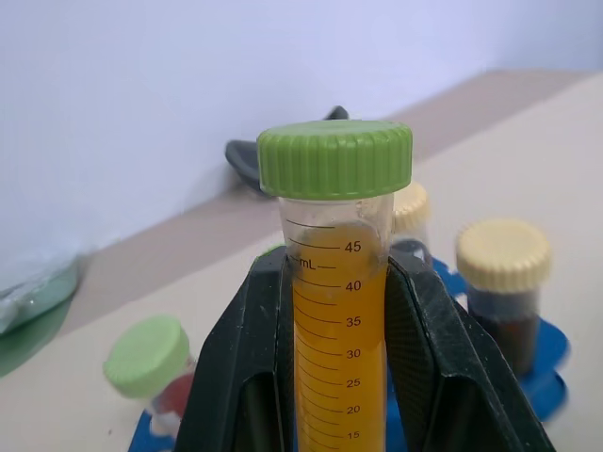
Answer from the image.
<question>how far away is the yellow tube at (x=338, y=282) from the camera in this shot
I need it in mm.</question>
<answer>The yellow tube at (x=338, y=282) sits about 82mm away.</answer>
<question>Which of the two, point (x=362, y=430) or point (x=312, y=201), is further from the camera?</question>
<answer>Point (x=362, y=430) is the more distant one.</answer>
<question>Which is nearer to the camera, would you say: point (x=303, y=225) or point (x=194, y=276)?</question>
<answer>Point (x=303, y=225), I think.</answer>
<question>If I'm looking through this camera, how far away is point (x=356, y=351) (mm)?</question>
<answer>89mm, roughly.</answer>
